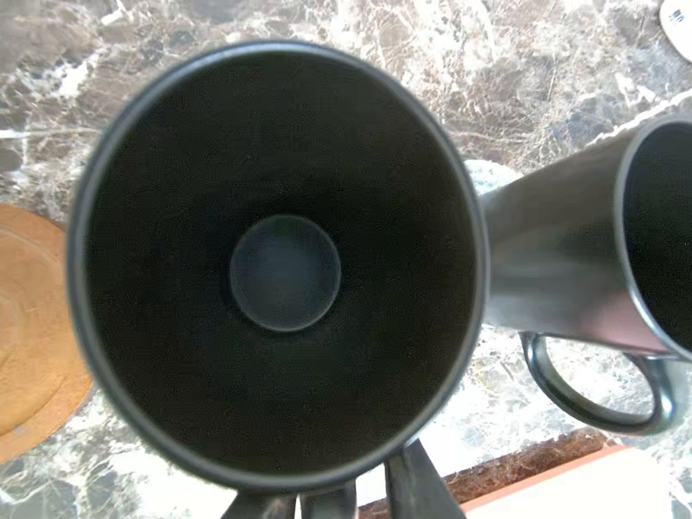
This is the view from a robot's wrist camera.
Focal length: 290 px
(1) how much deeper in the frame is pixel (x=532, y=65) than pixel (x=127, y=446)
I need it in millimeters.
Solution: 84
